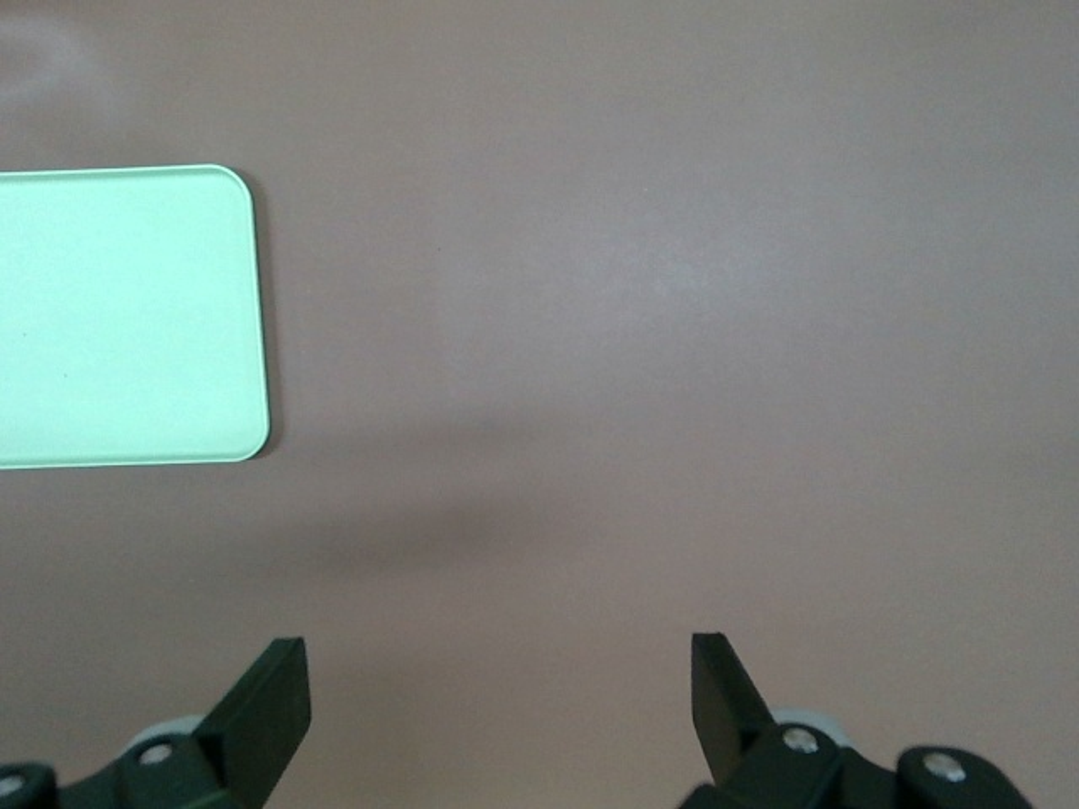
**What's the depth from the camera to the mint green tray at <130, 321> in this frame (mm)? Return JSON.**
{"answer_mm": 590}

